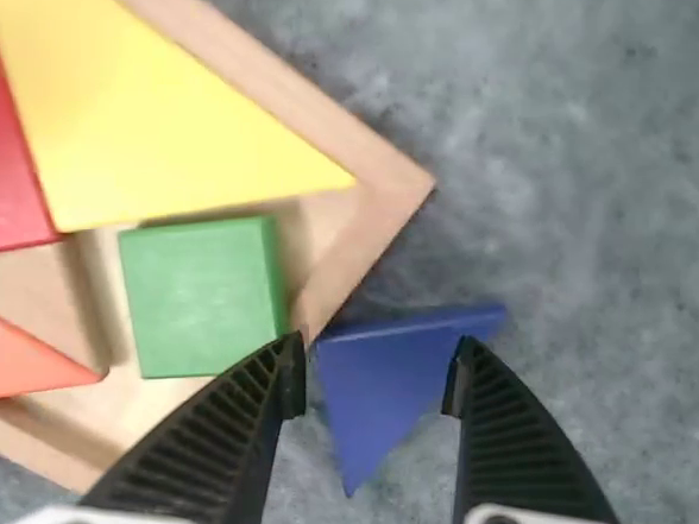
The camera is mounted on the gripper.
The yellow triangle seen at column 148, row 112 vs the blue triangle seen at column 388, row 368: is the first one farther from the camera?
nope
How far away does the surface at column 635, row 196 sit from the point where this was shot? Round it. Use a full sentence.
The camera is 0.14 meters from the surface at column 635, row 196.
how far is the blue triangle seen at column 388, row 368 from the yellow triangle seen at column 148, row 112 in real life
Round it. Tell me briefly.
~0.08 meters
Check which of the surface at column 574, row 239 and the surface at column 482, row 374 is farther from the camera. Tell me briefly.
The surface at column 574, row 239.
Camera-to-green square seen at column 200, row 295 range? Round it. Tell me briefly.
0.13 meters from the camera.
delta depth the surface at column 99, row 437 vs the surface at column 646, row 42? Round it. Tell me briefly.
It's 0.02 meters farther away.
How far is the surface at column 646, row 42 located from the green square seen at column 200, row 295? Round it. Tell me briefly.
It's about 0.12 meters.
